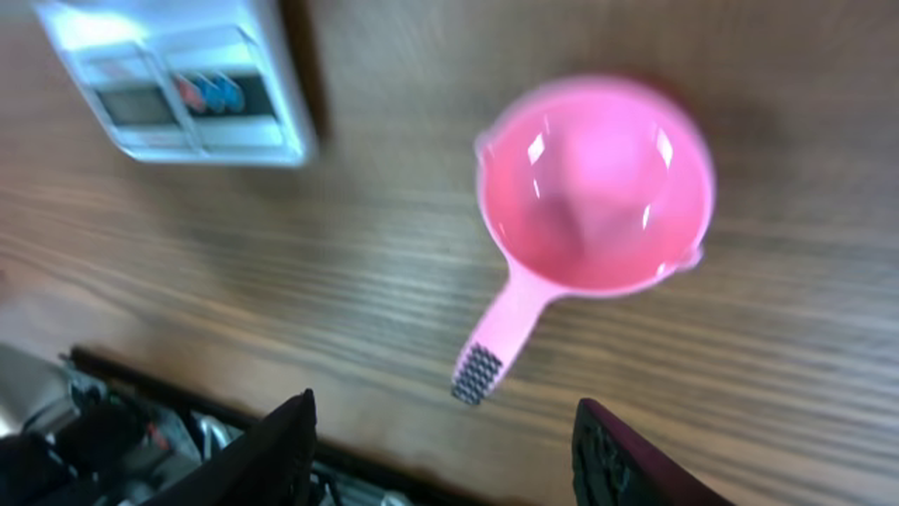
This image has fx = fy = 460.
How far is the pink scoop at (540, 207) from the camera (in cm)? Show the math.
Actual size ≈ 6.9 cm
Edges: (491, 129), (597, 297)
Size in pixels = √((597 - 491)² + (297 - 129)²) = 199 px
Distance = focal length · actual size / size in pixels = 460 · 6.9 / 199 = 15.9 cm
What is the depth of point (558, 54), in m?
0.161
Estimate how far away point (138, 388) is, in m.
0.473
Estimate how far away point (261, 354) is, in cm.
35.6
